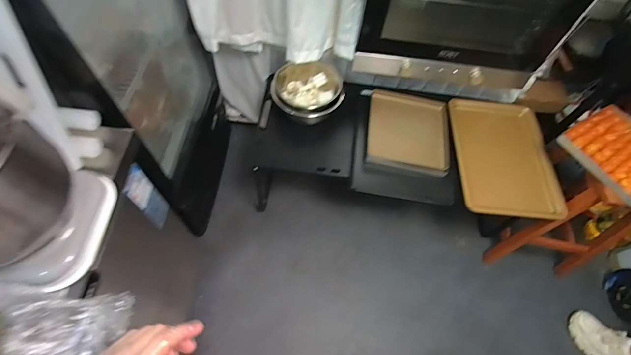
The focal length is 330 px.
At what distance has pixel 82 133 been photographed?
2.093 feet

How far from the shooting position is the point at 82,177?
1.874 ft

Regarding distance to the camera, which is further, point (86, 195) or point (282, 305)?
point (282, 305)

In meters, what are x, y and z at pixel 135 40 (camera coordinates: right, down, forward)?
(-0.552, -0.422, 1.011)

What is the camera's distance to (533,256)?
1.624m

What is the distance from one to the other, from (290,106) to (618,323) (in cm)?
173.7

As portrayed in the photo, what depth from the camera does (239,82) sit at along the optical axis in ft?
4.647

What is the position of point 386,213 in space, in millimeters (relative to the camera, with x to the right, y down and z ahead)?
(316, 162, 1475)

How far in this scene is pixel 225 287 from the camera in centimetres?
135.6

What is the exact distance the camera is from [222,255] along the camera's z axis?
1.391 meters

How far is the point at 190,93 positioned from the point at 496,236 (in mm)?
1469

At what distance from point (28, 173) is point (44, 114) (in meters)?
0.211

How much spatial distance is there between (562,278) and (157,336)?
1.873m

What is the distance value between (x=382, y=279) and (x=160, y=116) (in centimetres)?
106.1

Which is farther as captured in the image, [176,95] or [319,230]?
[319,230]

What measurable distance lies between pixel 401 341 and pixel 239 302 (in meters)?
0.671

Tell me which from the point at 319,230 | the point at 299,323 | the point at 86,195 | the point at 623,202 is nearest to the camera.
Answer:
the point at 86,195

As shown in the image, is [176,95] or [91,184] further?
[176,95]

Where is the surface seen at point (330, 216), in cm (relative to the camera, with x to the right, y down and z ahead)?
(6.8, 17.7, 149.2)

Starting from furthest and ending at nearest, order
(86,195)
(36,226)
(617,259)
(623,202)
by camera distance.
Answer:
(617,259), (623,202), (86,195), (36,226)

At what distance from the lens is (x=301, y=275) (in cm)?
140.5

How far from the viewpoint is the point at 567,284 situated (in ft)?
5.127

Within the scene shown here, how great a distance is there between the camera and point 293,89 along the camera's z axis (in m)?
1.240
